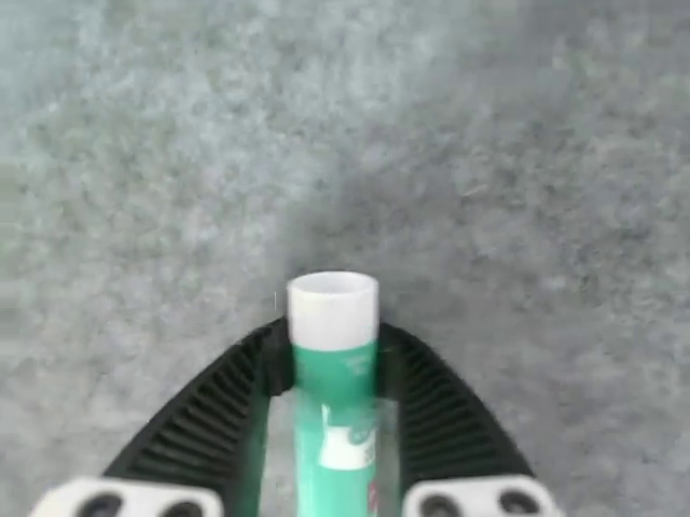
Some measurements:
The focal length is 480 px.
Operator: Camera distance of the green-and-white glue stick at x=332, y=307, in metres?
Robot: ~0.104 m.
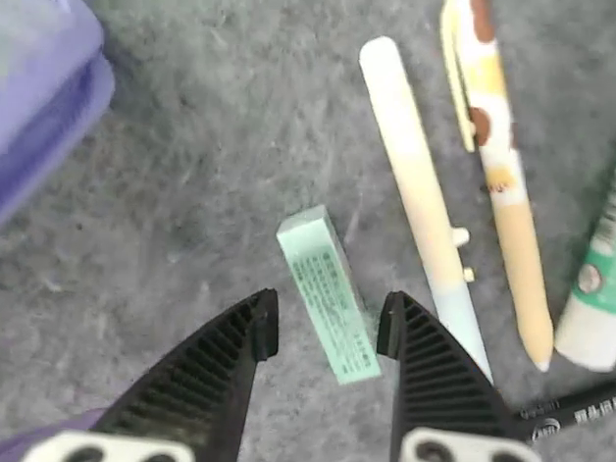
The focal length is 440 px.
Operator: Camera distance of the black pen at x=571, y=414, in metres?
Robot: ~0.166 m.
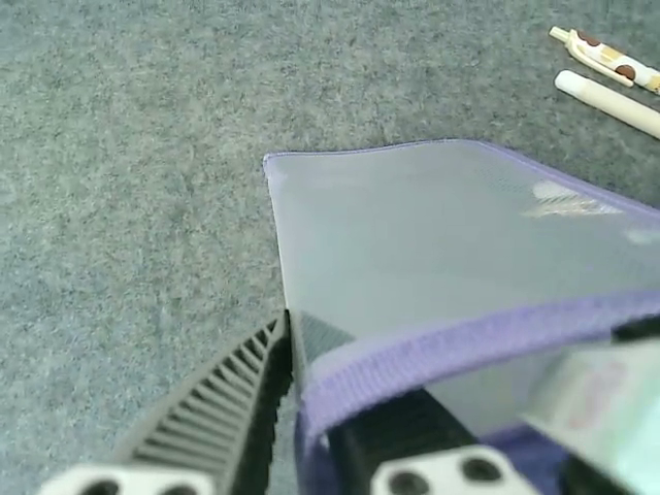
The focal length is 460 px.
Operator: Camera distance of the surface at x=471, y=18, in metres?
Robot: ~0.300 m.
